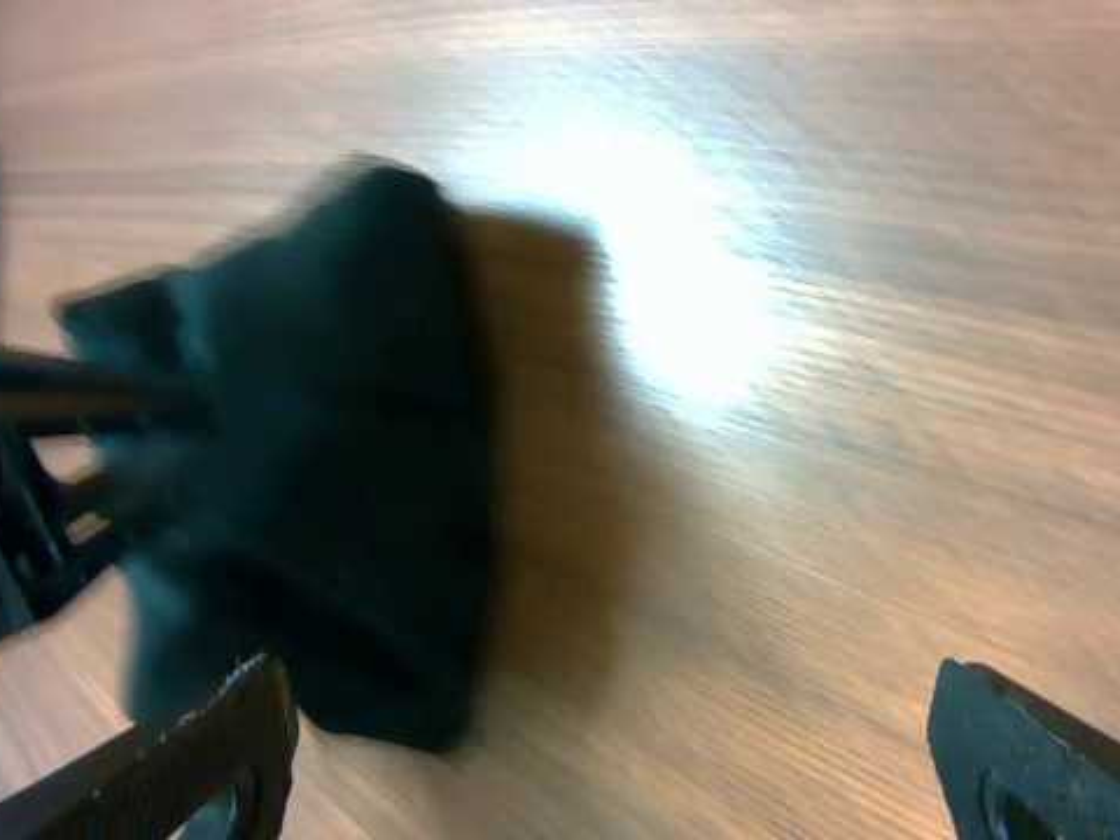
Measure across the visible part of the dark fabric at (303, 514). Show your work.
Physical span ≈ 15.3 cm
Opposite edges: (256, 244), (341, 731)
Apparent span = √((341 - 256)² + (731 - 244)²) = 494 px
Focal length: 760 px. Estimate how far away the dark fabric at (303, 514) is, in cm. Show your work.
Distance = focal length · physical span / apparent span = 760 · 15.3 / 494 = 23.5 cm
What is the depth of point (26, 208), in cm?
50.2
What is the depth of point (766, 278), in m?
0.194
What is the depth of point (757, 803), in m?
0.194
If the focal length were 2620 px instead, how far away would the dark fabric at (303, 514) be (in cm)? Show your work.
Distance = focal length · physical span / apparent span = 2620 · 15.3 / 494 = 81.1 cm
